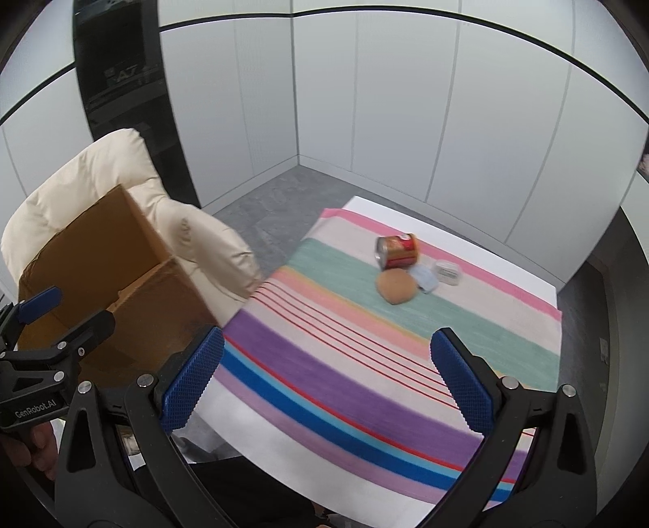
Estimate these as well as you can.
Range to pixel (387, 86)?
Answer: ~92.1 cm
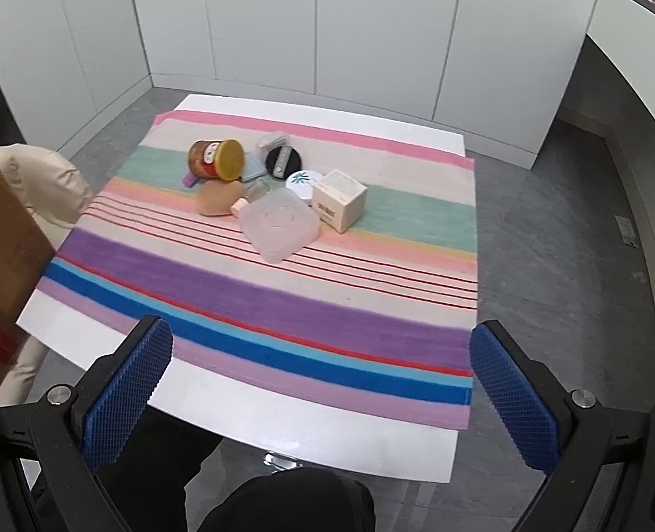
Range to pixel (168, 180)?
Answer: ~48.2 cm
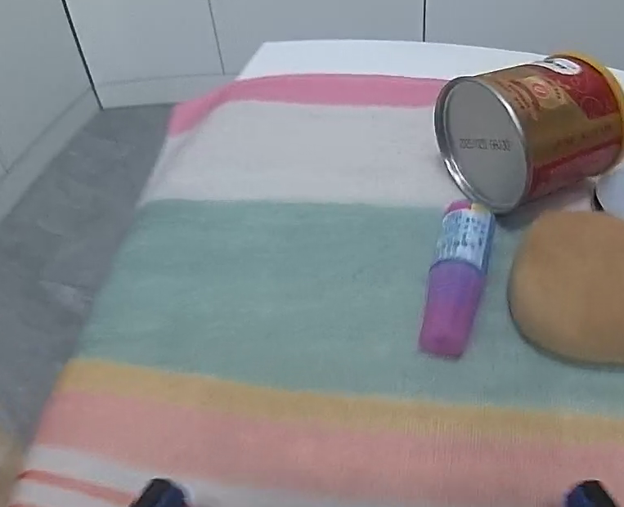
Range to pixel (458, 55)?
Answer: ~29.5 cm
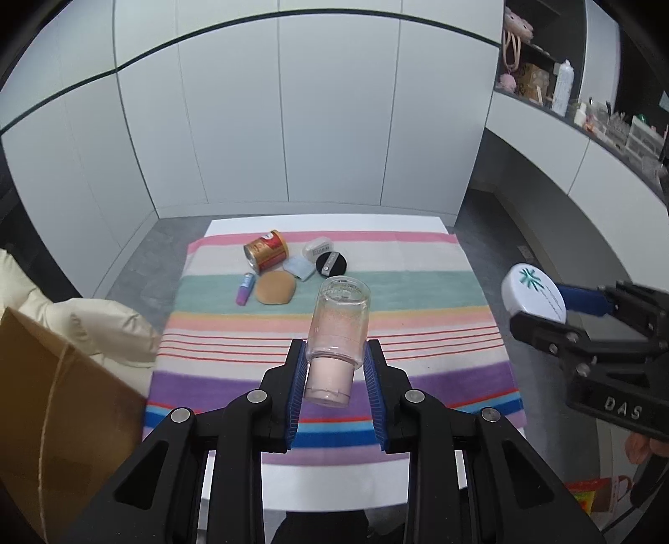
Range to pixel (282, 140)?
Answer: ~100.5 cm
